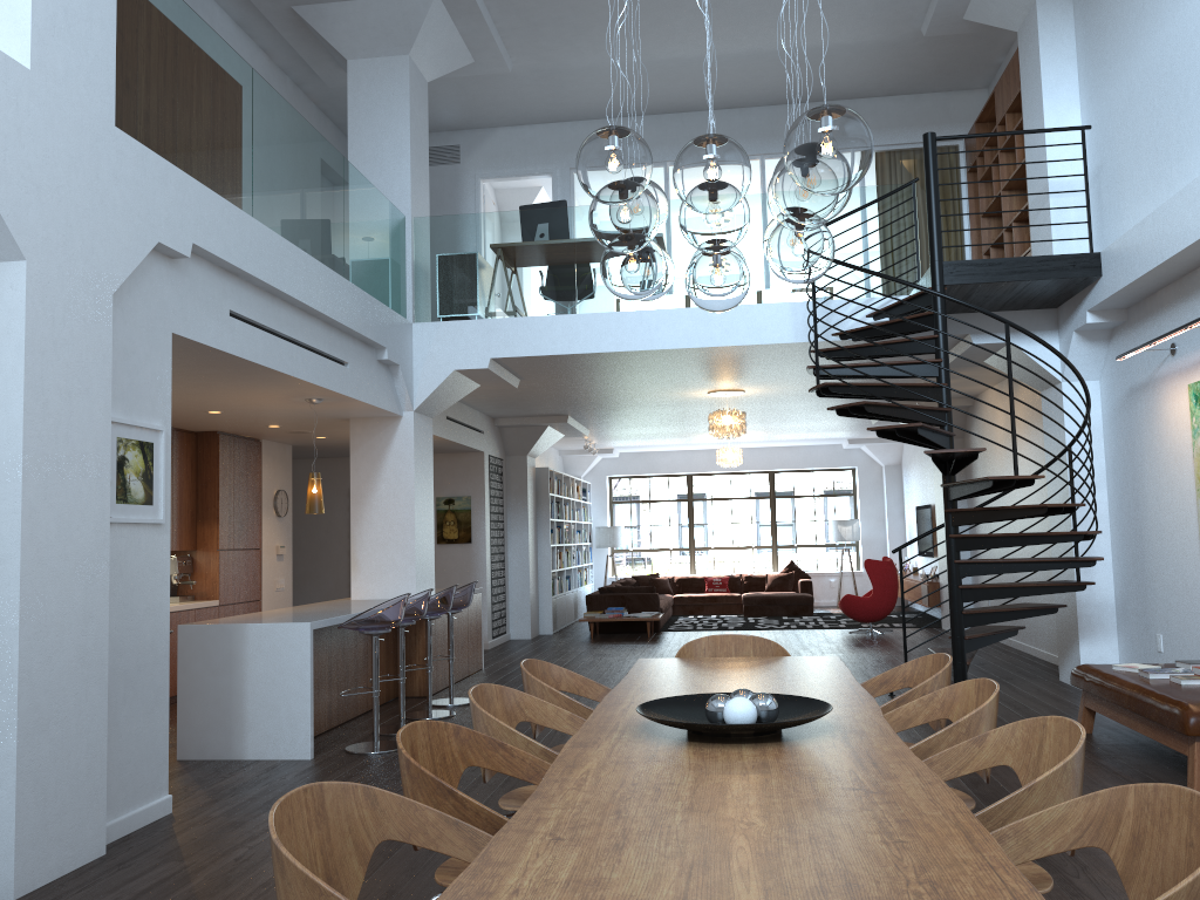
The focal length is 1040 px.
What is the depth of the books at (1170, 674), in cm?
602.6
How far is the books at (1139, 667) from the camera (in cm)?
634.8
